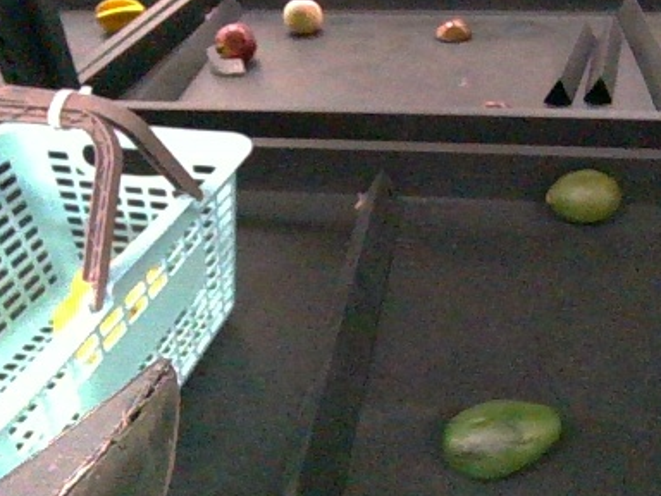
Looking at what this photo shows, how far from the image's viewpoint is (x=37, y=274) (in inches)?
30.07

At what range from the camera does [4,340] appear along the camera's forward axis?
0.718 m

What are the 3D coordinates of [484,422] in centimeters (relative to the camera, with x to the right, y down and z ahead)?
(12.4, 14.1, 54.6)

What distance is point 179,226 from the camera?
1.813ft

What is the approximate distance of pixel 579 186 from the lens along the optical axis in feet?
2.685

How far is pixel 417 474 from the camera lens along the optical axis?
1.838 ft

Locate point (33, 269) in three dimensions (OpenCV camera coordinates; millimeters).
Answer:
(-311, 22, 757)

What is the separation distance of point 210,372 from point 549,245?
419 mm

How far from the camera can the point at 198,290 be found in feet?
2.040

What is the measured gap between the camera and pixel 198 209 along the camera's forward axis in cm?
57.4

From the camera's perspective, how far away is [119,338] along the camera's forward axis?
0.494m

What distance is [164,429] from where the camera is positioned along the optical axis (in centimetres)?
9.7

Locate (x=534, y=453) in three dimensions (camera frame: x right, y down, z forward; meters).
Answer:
(0.162, 0.164, 0.533)
